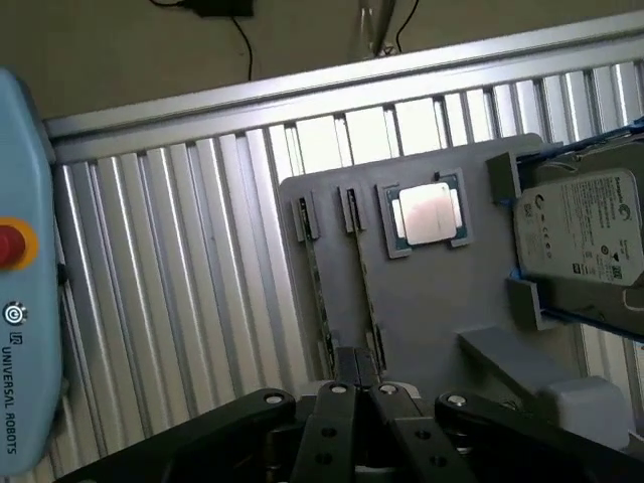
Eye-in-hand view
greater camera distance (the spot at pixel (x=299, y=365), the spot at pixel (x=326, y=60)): spot at pixel (x=326, y=60)
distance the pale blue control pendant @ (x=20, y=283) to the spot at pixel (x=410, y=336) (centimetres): 28.5
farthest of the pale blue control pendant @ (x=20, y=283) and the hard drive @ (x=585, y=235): pale blue control pendant
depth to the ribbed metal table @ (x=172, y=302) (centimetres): 31.7
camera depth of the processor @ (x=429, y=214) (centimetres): 29.3
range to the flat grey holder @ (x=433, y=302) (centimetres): 30.8
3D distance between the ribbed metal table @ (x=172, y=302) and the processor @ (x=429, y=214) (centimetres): 21.2
